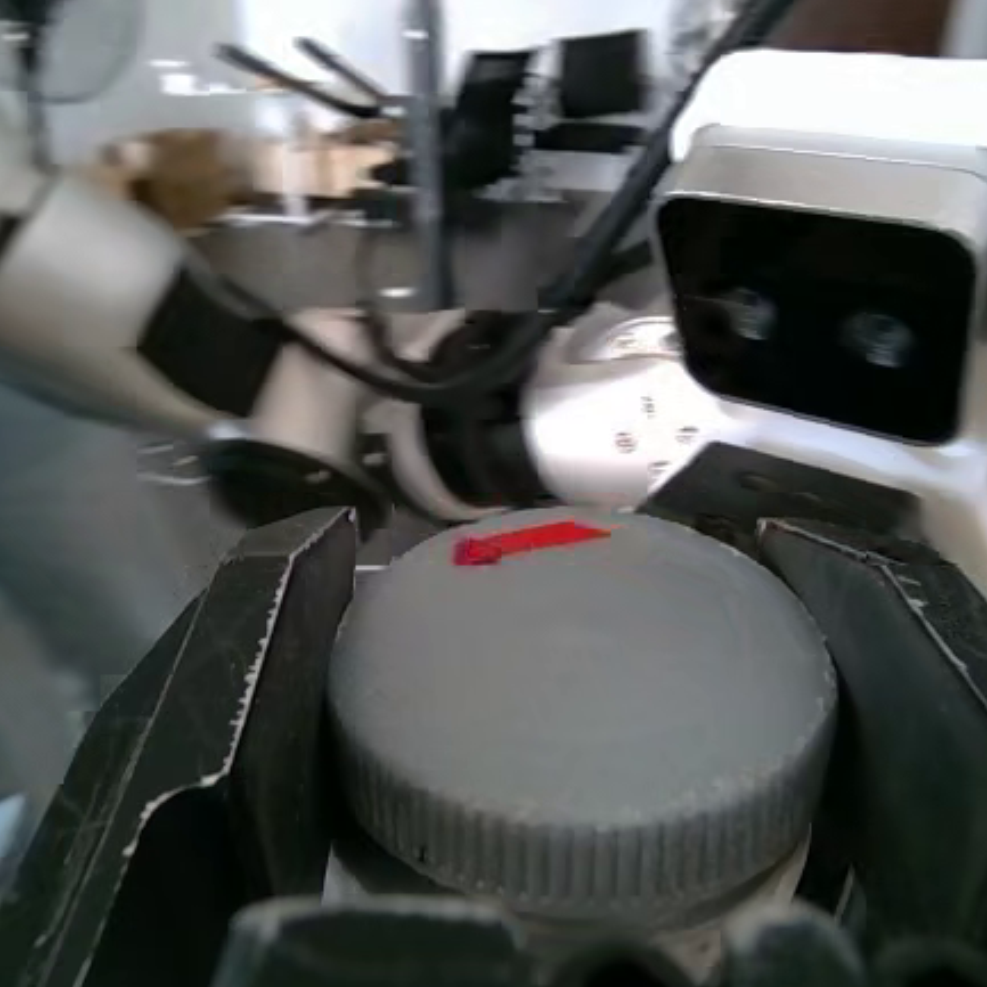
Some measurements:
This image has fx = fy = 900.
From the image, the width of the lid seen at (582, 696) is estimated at 0.042 m.
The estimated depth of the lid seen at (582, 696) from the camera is 0.077 m.
